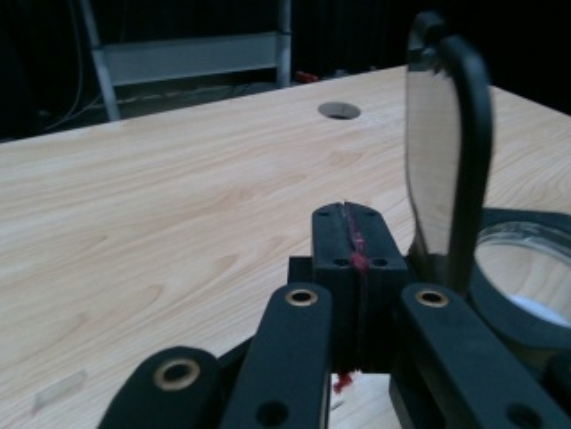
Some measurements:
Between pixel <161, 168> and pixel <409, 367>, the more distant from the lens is pixel <161, 168>.
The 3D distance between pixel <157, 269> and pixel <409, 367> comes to 21cm.
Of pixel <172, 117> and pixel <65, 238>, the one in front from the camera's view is pixel <65, 238>.
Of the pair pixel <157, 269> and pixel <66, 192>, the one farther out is pixel <66, 192>.
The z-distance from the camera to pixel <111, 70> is 145cm.
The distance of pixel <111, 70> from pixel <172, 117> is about 123cm.
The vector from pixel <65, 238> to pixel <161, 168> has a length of 10cm.
